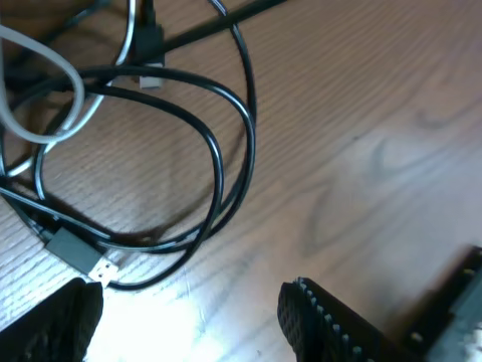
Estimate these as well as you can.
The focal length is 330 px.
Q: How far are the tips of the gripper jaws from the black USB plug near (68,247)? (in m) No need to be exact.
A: 0.10 meters
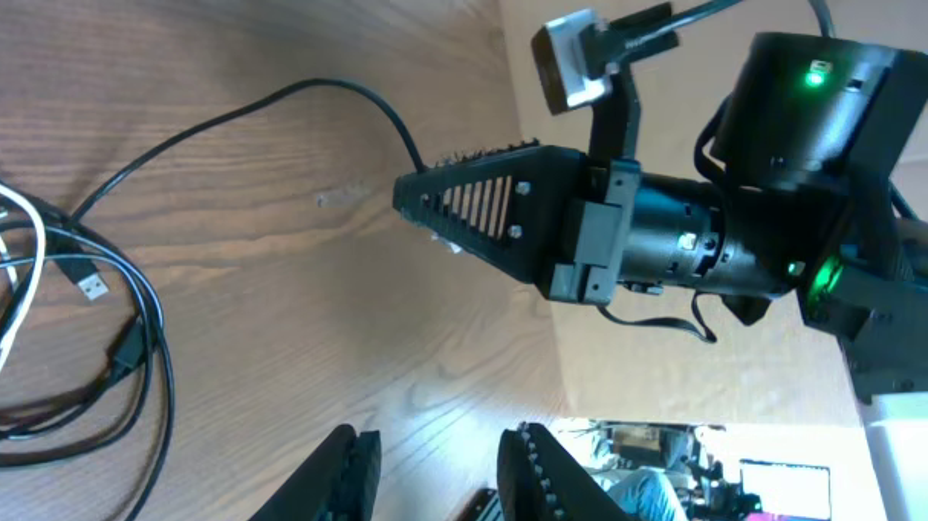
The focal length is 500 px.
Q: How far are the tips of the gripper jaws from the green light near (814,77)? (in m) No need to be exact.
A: 0.22 meters
